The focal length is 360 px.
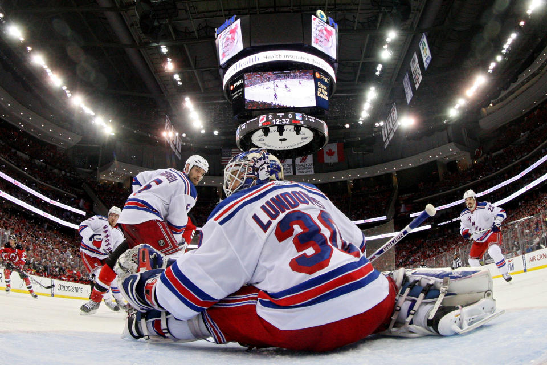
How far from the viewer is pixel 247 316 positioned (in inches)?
66.5

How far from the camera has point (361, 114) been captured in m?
24.6

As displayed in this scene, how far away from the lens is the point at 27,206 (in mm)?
19578

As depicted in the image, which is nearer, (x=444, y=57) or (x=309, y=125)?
(x=309, y=125)

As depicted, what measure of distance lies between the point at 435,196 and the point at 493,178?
150 inches

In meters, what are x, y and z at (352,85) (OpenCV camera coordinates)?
(4.63, -5.70, 21.38)

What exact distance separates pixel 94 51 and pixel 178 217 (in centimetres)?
2005

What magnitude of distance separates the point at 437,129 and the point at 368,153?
5.40m

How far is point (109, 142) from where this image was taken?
26484 millimetres

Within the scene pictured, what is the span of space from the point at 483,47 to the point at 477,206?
53.5 ft

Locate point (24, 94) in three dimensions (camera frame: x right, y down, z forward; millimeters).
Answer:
(-14073, -4981, 20609)

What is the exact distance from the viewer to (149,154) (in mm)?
28203

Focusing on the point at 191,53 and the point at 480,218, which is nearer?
the point at 480,218

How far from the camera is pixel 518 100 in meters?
21.8

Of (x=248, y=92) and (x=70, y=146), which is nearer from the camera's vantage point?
(x=248, y=92)

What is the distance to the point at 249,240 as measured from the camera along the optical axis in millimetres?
1634

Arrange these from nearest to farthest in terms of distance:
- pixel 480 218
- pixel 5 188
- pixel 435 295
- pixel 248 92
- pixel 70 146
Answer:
pixel 435 295 < pixel 480 218 < pixel 248 92 < pixel 5 188 < pixel 70 146

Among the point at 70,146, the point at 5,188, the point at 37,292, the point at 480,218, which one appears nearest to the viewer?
the point at 480,218

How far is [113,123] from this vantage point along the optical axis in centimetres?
2523

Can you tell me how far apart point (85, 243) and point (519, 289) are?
20.2ft

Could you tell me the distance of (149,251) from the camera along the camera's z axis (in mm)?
2129

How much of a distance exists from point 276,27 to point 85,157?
66.9 ft

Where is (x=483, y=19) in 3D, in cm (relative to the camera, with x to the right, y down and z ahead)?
(1000, -775, 1734)
